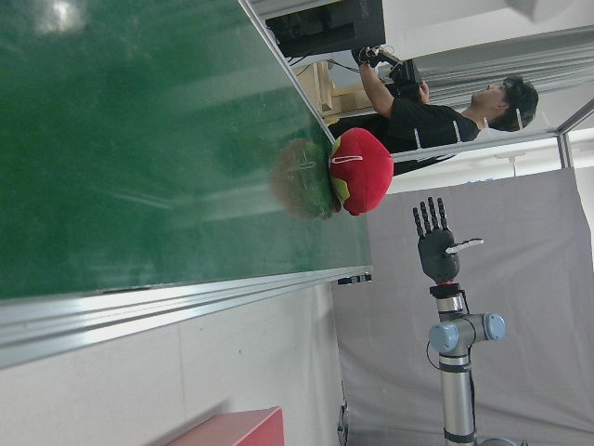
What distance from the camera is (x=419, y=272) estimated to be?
1.61 m

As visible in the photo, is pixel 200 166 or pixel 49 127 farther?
pixel 200 166

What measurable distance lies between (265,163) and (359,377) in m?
1.45

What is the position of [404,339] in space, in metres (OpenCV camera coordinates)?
(0.400, 0.439, 1.617)

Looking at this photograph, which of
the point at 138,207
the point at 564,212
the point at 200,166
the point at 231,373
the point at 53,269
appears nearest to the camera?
the point at 53,269

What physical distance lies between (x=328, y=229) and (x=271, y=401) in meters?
0.43

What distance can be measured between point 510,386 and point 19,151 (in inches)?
66.04

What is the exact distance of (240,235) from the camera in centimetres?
31.1

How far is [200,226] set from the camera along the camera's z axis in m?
0.25

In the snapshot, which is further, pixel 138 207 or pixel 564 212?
pixel 564 212

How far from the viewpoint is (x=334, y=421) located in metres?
1.46

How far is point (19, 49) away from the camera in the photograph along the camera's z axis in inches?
5.52

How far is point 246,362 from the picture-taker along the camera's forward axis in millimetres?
808

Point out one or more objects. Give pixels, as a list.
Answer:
- person (436, 111)

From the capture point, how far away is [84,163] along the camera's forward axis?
16.2cm

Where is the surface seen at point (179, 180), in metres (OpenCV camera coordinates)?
(-0.064, -0.023, 0.232)

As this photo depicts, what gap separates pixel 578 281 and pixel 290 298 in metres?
1.02

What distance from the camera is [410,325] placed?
1611 millimetres
